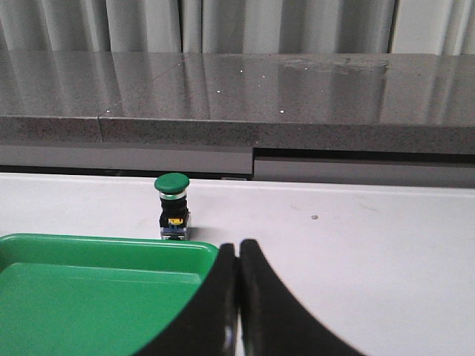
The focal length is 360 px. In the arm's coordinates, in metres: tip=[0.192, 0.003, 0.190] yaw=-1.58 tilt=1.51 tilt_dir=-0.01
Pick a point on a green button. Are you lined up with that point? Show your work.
Green button: pixel (171, 183)
Spot straight below the gripper: below the picture
Offset right in the picture ≈ -0.075 m
Offset up in the picture ≈ 0.260 m
Picture right, in the arm's axes = (cos(yaw), sin(yaw)) = (cos(-1.58), sin(-1.58)) = (-0.009, -1.000)
Picture up, in the arm's axes = (-sin(yaw), cos(yaw)) = (1.000, -0.009)
Move = offset right × picture right + offset up × picture up = -0.075 × (-0.009, -1.000) + 0.260 × (1.000, -0.009) = (0.261, 0.073) m
Target = tip + move = (0.192, 0.003) + (0.261, 0.073) = (0.453, 0.076) m
Length of the move = √(0.261² + 0.073²) = 0.271 m
Lined up (within 0.02 m)? 0.271 ≥ 0.02, so no
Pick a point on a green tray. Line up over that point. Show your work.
Green tray: pixel (79, 294)
Spot straight below the gripper: below the picture
Offset right in the picture ≈ -0.155 m
Offset up in the picture ≈ 0.178 m
Picture right, in the arm's axes = (cos(yaw), sin(yaw)) = (cos(-1.58), sin(-1.58)) = (-0.009, -1.000)
Picture up, in the arm's axes = (-sin(yaw), cos(yaw)) = (1.000, -0.009)
Move = offset right × picture right + offset up × picture up = -0.155 × (-0.009, -1.000) + 0.178 × (1.000, -0.009) = (0.179, 0.153) m
Target = tip + move = (0.192, 0.003) + (0.179, 0.153) = (0.371, 0.156) m
Length of the move = √(0.179² + 0.153²) = 0.235 m
Lined up before the move (within 0.02 m)? 0.235 ≥ 0.02, so no
